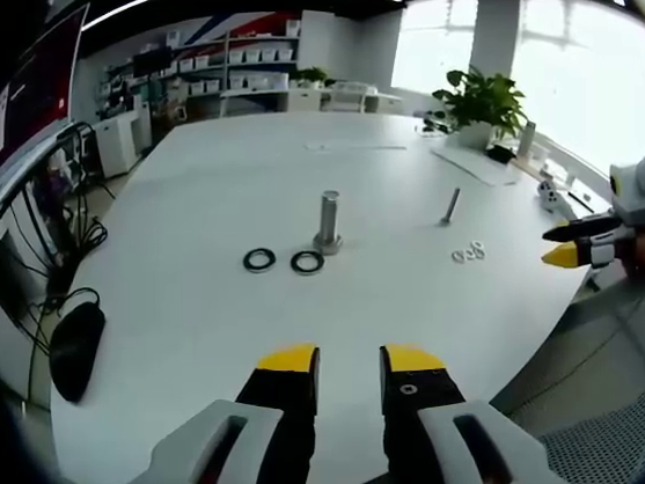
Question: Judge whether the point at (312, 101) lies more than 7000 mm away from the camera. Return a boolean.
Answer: false

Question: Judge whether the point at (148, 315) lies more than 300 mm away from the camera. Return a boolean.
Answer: false

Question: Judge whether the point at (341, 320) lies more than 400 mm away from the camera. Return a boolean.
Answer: false

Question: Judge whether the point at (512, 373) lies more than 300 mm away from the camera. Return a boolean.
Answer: false

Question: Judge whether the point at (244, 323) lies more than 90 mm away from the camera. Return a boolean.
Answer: true

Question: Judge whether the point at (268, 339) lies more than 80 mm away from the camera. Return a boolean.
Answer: true

